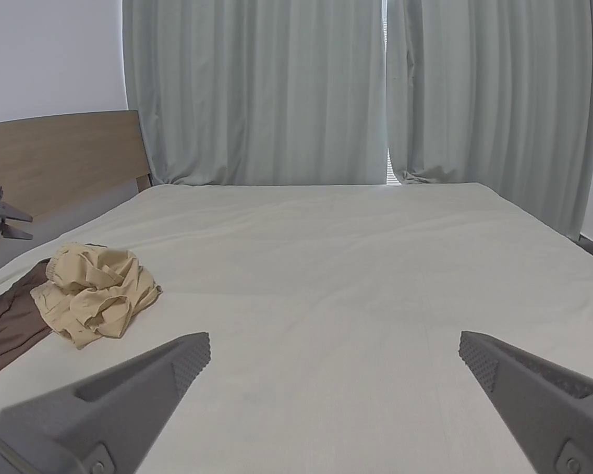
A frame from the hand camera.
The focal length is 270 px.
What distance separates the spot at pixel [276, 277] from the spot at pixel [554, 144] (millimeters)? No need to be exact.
About 1660 mm.
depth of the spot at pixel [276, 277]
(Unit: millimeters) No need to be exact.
That's 656 mm.
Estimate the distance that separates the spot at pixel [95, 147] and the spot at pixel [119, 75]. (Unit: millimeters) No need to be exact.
Around 526 mm.
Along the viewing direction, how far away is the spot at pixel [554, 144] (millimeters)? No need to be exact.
Somewhere near 1051 mm.
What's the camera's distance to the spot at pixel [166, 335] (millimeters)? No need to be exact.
The camera is 501 mm from the spot at pixel [166, 335].
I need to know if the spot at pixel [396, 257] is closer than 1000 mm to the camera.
Yep.
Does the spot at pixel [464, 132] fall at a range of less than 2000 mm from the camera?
Yep.
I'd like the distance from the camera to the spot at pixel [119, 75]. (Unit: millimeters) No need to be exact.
Looks like 1307 mm.
